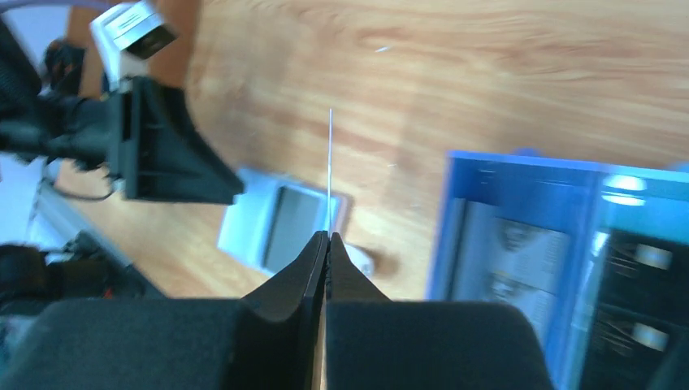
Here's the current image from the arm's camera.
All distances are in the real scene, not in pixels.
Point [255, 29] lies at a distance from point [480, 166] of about 31.3 cm.
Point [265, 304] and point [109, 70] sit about 29.3 cm from each other.
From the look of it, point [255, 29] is 39.6 cm from the camera.
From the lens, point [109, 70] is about 27.7 cm away.
